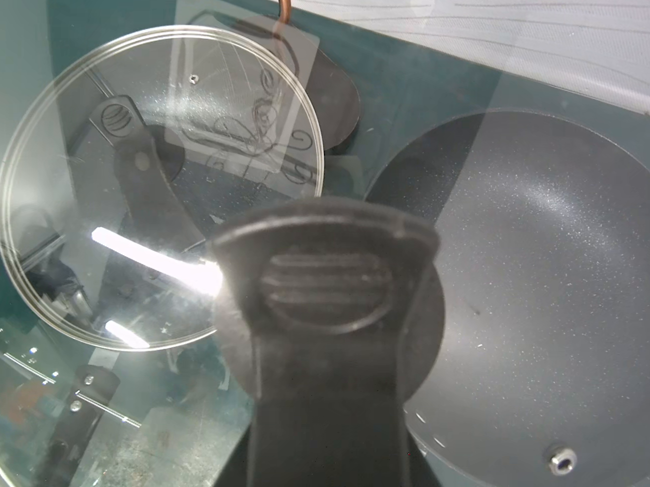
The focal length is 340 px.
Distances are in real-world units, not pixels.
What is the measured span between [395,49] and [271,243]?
1.582ft

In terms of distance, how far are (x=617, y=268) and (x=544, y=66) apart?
0.253m

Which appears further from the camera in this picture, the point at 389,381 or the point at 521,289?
the point at 521,289

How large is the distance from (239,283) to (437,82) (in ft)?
1.521

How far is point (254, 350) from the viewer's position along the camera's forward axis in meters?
0.073

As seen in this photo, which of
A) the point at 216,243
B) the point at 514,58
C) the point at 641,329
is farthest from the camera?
the point at 514,58

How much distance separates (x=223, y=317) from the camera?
0.080m

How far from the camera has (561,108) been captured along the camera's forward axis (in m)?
0.440

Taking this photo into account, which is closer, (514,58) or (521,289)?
(521,289)

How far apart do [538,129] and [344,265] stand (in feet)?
1.141

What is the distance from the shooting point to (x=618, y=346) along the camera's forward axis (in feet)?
1.030

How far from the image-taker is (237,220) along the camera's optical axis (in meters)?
0.064

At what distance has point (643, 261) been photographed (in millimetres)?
316

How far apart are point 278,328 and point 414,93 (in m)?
0.439

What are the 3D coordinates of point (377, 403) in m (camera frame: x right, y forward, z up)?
(0.011, 0.073, -0.032)

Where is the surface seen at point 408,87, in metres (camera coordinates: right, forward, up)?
(0.108, 0.445, 0.192)

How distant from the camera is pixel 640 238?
0.317 meters

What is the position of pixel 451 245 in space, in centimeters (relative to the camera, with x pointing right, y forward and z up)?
(13.0, 35.3, -0.2)

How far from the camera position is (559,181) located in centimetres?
33.9

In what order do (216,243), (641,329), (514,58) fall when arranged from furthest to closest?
(514,58) > (641,329) > (216,243)

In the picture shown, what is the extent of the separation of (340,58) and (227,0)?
0.661ft

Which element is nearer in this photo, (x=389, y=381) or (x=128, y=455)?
(x=389, y=381)

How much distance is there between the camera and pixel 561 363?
0.325m
